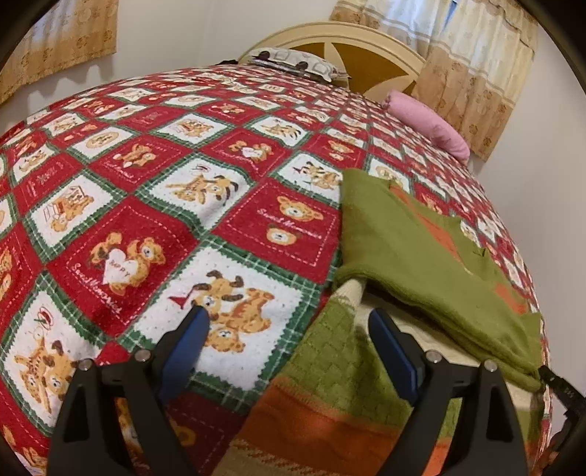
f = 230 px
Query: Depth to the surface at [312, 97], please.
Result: About 62.3 centimetres from the camera.
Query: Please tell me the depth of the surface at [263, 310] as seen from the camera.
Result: Around 12.0 centimetres.
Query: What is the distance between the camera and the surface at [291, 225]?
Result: I'd say 18.3 centimetres.
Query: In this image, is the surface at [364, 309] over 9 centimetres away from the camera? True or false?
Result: True
